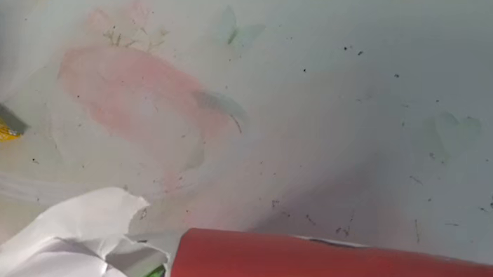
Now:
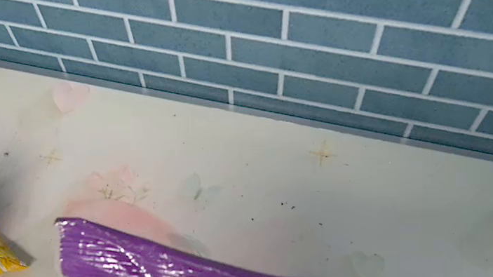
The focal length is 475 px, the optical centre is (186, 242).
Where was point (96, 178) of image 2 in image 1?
[100, 18]
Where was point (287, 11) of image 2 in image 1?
out of view
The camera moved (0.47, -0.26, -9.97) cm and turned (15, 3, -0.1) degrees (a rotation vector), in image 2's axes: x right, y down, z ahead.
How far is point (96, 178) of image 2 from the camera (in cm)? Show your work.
Same point in image 1: (100, 18)
Lens distortion: small, but non-square pixels can throw off triangulation
Estimated depth ≈ 56.8 cm
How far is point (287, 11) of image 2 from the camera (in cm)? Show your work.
Same point in image 1: out of view, so can't triangulate
Estimated depth ≈ 47.5 cm
